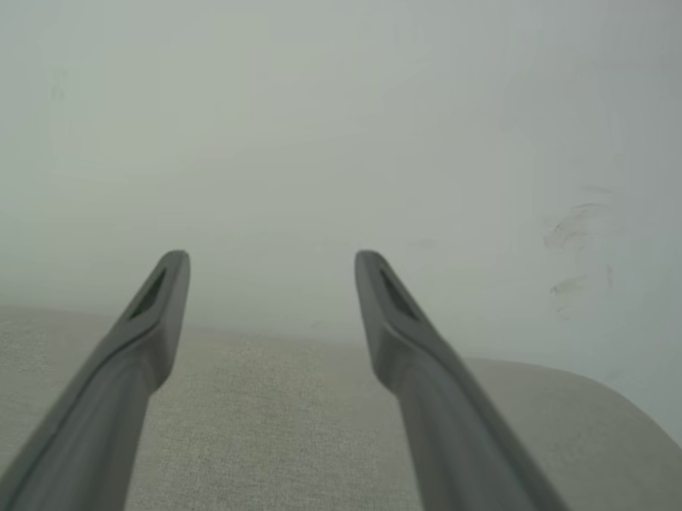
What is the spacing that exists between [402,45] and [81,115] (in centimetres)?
45.8

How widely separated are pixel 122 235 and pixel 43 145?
18.0cm

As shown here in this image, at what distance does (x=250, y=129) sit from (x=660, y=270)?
620mm

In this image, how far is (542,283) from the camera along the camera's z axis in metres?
0.677

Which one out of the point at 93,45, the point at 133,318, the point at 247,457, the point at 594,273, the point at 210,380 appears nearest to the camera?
the point at 133,318

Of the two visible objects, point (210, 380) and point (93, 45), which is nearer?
point (210, 380)

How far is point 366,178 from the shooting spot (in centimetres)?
60.4

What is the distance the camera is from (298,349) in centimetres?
47.4

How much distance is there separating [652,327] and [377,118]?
0.527 metres

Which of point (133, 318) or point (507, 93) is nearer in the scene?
point (133, 318)

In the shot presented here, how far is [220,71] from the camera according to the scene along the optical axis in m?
0.539

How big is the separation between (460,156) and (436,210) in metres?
0.080

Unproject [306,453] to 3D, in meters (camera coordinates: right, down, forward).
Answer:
(-0.027, 0.153, 0.328)

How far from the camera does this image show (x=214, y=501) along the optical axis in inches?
10.91

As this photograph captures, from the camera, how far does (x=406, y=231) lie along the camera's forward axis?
0.636 meters

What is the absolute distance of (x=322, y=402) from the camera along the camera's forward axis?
1.274 ft

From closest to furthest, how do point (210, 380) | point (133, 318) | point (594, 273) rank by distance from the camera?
1. point (133, 318)
2. point (210, 380)
3. point (594, 273)

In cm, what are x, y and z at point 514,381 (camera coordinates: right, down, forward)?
(18.1, 13.4, 48.6)

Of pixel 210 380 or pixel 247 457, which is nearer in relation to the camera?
pixel 247 457

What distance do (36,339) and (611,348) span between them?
0.805m

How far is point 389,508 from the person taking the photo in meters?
0.300

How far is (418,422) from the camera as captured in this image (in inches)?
3.05

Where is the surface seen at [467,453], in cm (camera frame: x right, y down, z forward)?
(1.9, 3.0, 6.8)
